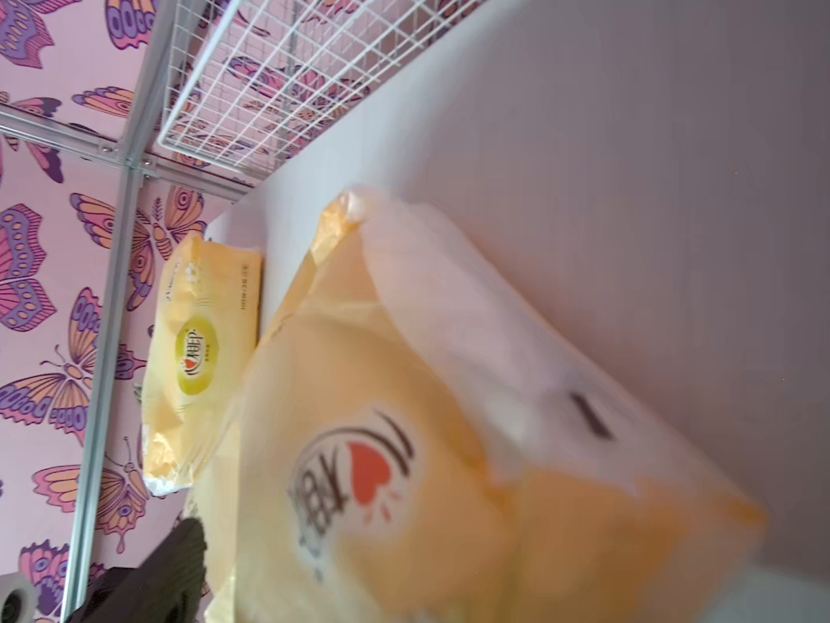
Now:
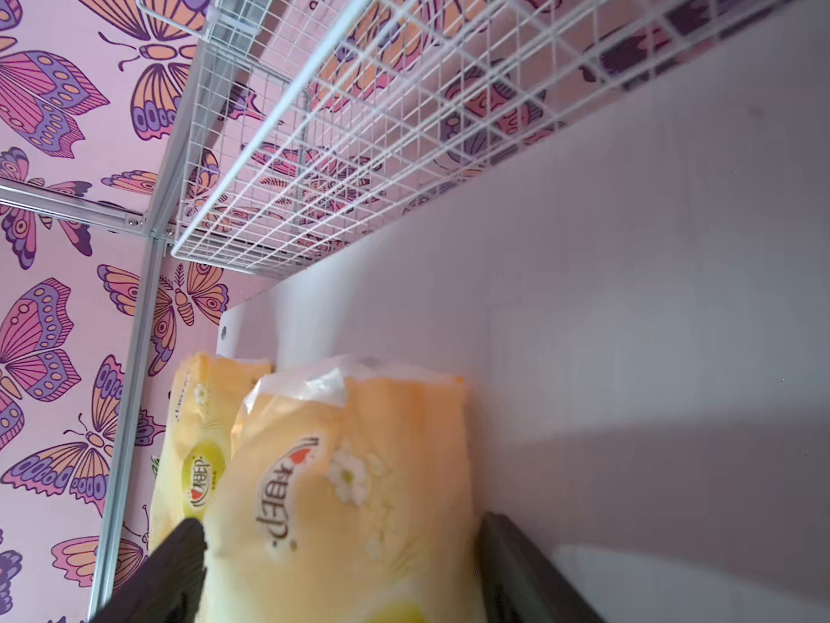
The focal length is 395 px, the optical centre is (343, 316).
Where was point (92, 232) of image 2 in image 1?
[62, 158]
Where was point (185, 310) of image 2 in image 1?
[163, 246]
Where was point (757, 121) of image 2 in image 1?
out of view
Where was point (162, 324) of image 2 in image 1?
[140, 258]
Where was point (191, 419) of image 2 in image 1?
[183, 297]
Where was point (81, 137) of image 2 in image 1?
[50, 42]
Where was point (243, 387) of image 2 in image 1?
[234, 270]
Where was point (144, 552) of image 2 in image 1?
[127, 482]
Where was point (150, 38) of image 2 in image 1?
out of view
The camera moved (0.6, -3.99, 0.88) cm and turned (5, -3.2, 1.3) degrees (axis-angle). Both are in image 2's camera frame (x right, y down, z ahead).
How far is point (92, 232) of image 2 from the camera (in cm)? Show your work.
Same point in image 1: (62, 158)
Lens distortion: small, but non-square pixels can throw off triangulation
Estimated depth ≈ 70.1 cm
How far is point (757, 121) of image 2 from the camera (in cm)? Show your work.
Same point in image 1: out of view, so can't triangulate
Estimated depth ≈ 6.7 cm
